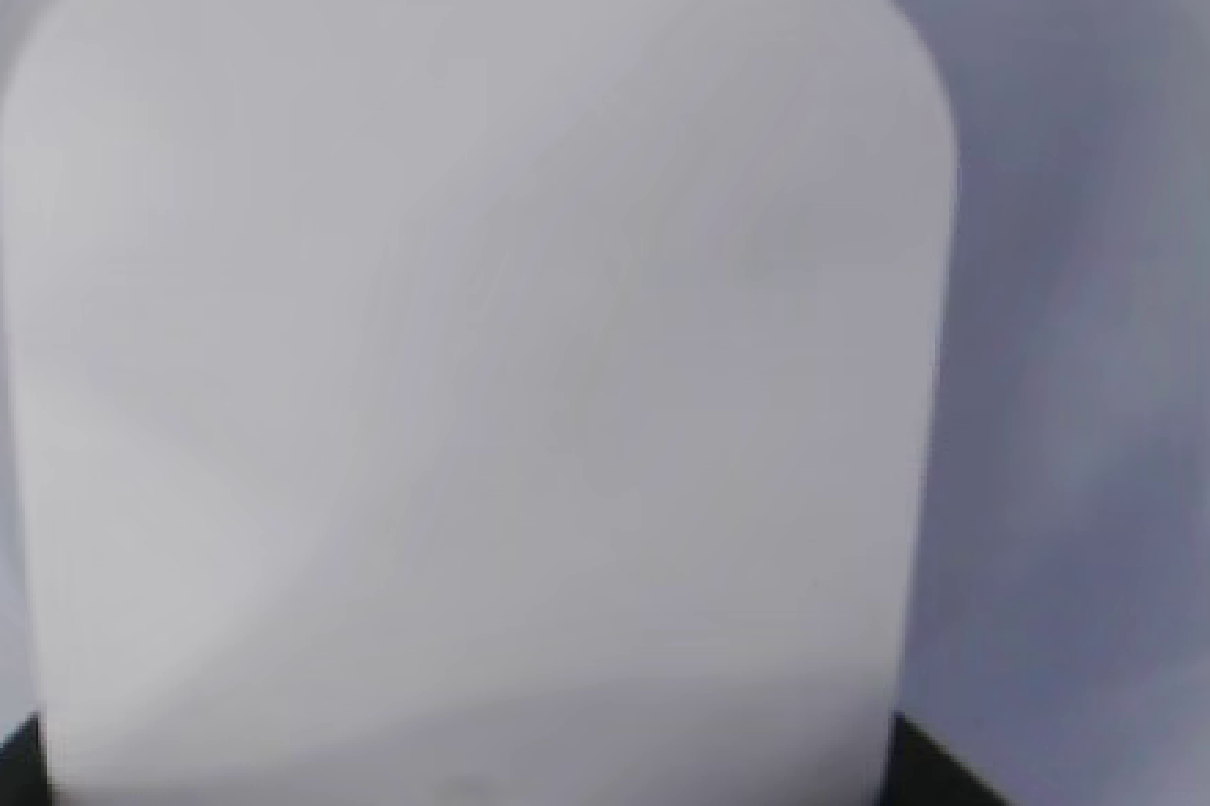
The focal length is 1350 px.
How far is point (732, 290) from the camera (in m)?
0.086
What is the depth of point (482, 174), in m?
0.084
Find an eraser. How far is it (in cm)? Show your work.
Pixel: (479, 460)
Opposite edges: (28, 563), (911, 563)
Span in the image = 911 - 28 = 883 px
True span ~ 6.0 cm
Depth = focal length * true span / span in the image = 1350 * 6.0 / 883 = 9.2 cm
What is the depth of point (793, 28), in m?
0.081
